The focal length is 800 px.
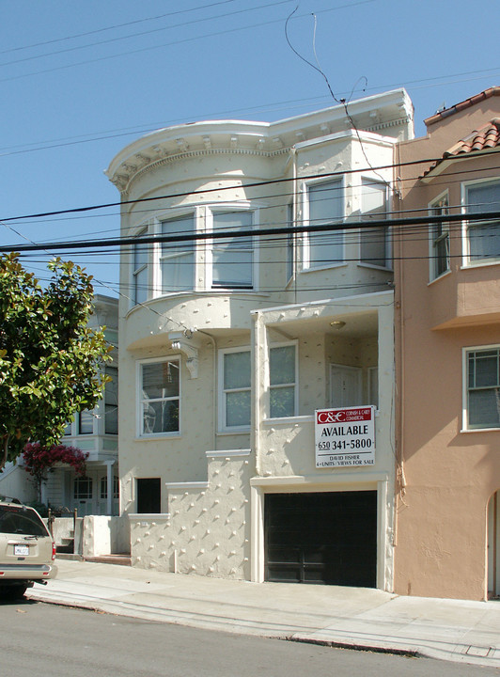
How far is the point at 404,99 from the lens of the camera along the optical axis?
17172 millimetres

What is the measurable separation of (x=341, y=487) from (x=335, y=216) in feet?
18.6

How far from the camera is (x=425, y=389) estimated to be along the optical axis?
48.0 feet

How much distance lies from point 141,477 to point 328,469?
615 centimetres

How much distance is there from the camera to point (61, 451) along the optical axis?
2445 cm

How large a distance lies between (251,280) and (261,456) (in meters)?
4.41

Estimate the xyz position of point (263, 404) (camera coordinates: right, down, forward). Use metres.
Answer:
(0.28, 1.37, 16.45)

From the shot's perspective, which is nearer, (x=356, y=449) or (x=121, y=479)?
(x=356, y=449)

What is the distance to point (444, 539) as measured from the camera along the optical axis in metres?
14.0

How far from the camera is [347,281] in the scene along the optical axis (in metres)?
16.5

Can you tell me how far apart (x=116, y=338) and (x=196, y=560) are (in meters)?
10.5

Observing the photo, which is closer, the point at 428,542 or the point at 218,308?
the point at 428,542

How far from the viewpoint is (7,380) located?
13.7 meters

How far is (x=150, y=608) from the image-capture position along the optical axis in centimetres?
1294

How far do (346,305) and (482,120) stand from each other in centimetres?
438

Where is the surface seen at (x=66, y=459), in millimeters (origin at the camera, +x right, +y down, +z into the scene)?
(-5624, 3696, 24344)

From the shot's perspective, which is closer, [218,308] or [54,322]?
[54,322]

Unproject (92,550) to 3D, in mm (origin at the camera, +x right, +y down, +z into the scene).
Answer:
(-3637, 4896, 18375)

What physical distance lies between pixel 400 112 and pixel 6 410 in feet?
34.1

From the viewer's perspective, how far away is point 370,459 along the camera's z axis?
14828mm

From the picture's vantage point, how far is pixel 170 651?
9453 mm
